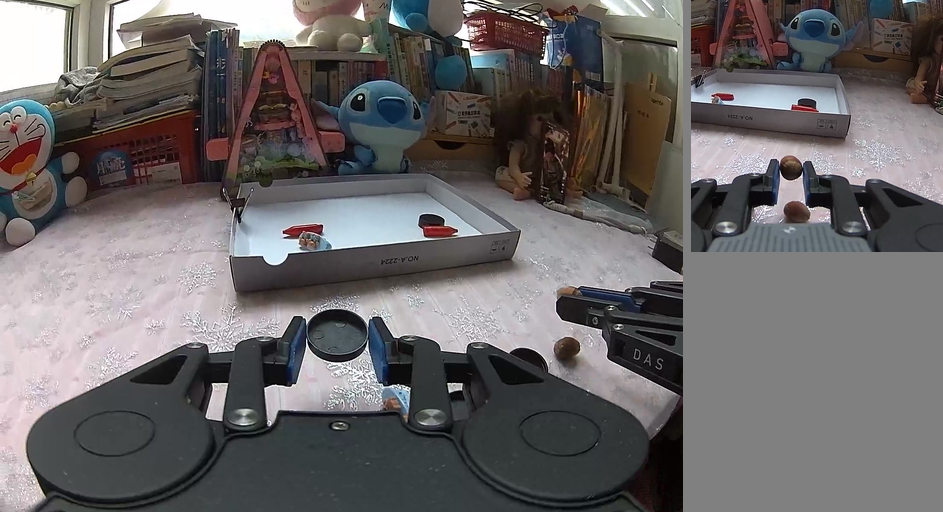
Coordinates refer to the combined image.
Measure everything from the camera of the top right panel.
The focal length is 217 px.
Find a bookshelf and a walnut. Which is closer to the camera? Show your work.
Bookshelf: pixel (854, 3), depth: about 59.0 cm
Walnut: pixel (790, 167), depth: about 12.4 cm
Compare the depths: 12.4 < 59.0
Answer: walnut
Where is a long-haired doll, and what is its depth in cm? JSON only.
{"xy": [936, 65], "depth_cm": 44.4}
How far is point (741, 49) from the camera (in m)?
0.549
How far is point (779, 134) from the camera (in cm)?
30.1
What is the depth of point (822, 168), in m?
0.240
